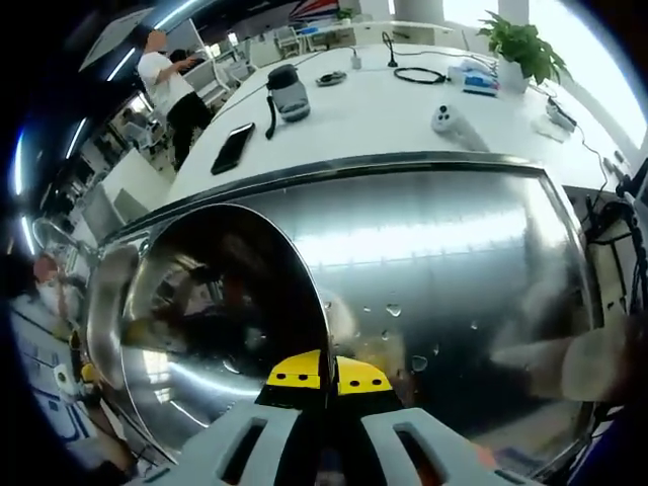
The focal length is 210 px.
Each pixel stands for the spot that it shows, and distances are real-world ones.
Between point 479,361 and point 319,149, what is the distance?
0.37 meters

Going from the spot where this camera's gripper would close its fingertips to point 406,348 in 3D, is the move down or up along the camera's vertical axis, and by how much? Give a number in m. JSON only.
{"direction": "down", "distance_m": 0.023}

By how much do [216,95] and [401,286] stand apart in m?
2.70

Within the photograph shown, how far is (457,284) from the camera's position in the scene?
16.4 cm

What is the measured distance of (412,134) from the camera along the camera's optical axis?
325mm

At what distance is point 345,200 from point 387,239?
6.3 cm

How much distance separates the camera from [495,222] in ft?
0.59

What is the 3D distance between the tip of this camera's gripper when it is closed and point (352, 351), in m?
0.04

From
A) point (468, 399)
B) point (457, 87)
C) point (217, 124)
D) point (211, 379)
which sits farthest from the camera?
point (217, 124)

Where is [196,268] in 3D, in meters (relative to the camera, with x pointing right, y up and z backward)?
(-0.123, -0.017, -0.164)

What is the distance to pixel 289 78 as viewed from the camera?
321mm

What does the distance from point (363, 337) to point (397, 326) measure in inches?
1.12

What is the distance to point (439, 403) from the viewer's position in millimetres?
124

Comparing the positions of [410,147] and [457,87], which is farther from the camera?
[457,87]

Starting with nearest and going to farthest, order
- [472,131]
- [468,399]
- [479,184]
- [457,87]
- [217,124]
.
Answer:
[468,399] → [479,184] → [472,131] → [457,87] → [217,124]

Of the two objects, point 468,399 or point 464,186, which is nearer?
point 468,399

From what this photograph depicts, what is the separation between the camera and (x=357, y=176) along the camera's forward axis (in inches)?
9.28

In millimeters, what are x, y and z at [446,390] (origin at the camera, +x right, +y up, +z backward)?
(89, -112, -128)

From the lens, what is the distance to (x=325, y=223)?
217mm

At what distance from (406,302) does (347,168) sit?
0.16 m

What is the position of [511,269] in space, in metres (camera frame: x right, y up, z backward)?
(0.172, -0.019, -0.156)

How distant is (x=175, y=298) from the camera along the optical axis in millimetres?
157

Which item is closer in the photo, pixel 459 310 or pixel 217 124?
pixel 459 310

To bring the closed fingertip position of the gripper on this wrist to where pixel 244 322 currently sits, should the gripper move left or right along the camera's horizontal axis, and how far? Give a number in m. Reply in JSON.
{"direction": "left", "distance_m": 0.089}

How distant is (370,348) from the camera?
0.517 feet

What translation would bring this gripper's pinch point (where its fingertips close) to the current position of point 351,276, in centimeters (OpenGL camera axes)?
(0.4, 3.2, -6.0)

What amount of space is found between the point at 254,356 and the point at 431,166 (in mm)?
268
